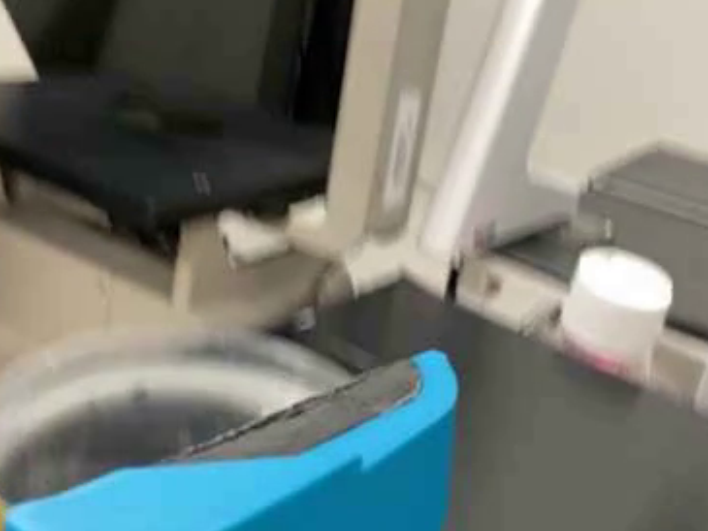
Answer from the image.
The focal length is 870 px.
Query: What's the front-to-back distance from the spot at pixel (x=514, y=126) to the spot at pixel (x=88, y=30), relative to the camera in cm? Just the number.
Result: 61.8
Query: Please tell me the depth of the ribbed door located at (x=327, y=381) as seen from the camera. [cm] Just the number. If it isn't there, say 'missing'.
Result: missing
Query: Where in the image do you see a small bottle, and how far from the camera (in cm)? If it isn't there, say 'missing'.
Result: (x=615, y=309), 33.9 cm
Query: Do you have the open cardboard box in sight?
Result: Nope.
